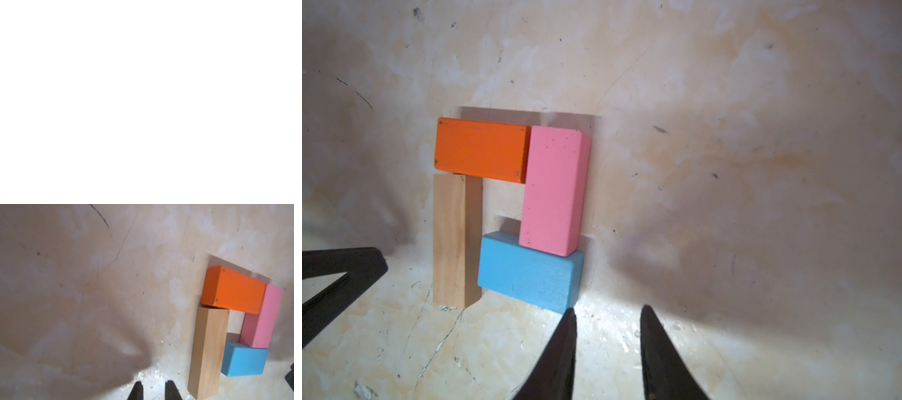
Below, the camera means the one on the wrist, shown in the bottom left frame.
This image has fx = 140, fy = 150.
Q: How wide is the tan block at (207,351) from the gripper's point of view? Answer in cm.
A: 2.9 centimetres
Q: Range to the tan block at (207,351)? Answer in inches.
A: 4.5 inches
